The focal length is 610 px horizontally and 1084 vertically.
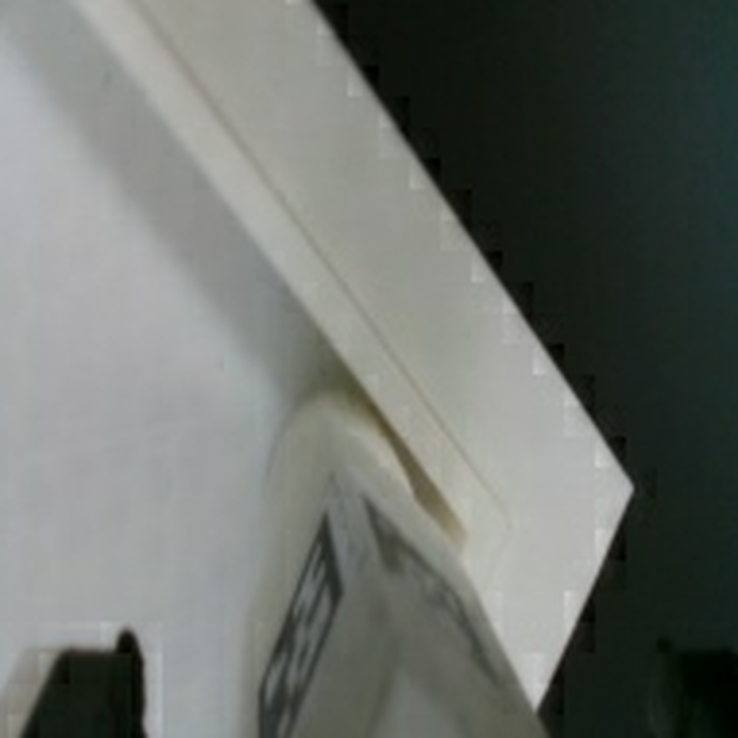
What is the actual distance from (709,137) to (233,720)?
5.86 inches

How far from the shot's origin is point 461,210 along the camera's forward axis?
15.3 centimetres

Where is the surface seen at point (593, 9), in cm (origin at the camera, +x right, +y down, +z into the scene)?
(5.5, -5.0, 15.3)

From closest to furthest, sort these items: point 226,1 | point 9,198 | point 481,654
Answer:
1. point 481,654
2. point 226,1
3. point 9,198

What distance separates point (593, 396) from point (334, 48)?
0.090 metres

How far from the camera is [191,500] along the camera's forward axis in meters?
0.147

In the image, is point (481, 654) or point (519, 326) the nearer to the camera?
point (481, 654)

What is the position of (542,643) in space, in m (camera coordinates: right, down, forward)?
(0.038, 0.034, 0.136)

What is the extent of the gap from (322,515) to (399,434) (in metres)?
0.032

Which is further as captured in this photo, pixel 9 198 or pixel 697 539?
pixel 697 539

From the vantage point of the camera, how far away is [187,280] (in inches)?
5.59

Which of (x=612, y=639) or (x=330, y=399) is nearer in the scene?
(x=330, y=399)

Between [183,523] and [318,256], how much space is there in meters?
0.056

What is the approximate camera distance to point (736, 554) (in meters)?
0.175

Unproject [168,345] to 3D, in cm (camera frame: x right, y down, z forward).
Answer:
(-4.7, -0.3, 14.3)

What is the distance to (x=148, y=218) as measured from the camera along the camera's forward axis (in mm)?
139

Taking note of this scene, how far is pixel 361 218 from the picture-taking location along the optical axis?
120 mm

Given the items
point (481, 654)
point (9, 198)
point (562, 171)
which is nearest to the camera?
point (481, 654)

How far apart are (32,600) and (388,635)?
11.4cm

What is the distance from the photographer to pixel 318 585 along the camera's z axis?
89 mm

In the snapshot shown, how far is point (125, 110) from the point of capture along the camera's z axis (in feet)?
0.447

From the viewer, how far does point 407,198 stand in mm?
121

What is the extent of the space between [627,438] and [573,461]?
42 mm
